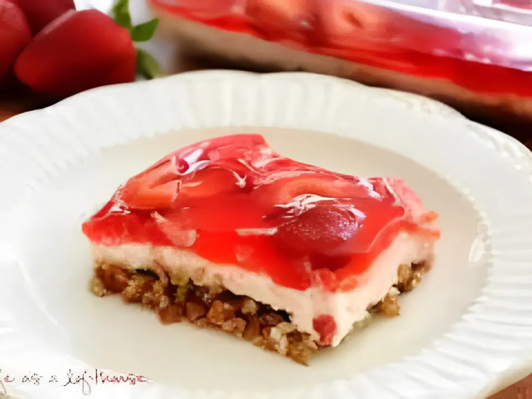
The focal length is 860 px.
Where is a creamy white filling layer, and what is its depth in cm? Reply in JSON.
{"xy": [278, 294], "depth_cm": 22.3}
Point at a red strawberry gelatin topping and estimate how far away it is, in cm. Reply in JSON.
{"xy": [258, 214], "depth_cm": 22.6}
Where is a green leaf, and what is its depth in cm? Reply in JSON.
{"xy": [148, 65], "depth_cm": 35.1}
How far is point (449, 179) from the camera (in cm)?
26.6
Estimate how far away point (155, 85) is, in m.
0.307
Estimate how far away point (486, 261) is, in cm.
23.4
